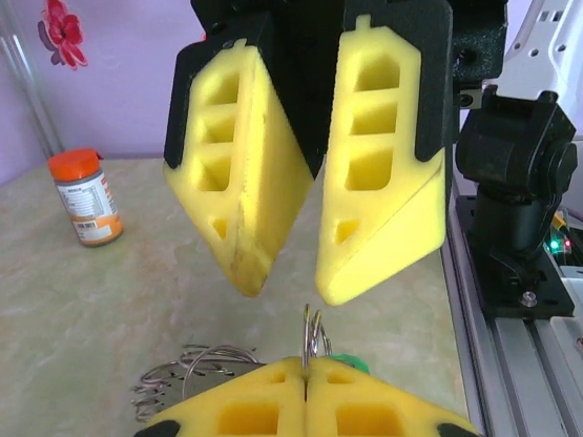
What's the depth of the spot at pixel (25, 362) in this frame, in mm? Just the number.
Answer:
352
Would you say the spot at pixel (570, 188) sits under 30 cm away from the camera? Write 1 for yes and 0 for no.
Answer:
0
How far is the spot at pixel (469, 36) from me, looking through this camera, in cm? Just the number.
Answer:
12.2
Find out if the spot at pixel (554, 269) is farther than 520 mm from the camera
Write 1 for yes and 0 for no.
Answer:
0
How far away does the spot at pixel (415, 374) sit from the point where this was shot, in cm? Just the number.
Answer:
29.7
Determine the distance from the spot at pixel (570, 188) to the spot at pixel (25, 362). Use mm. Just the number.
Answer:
618
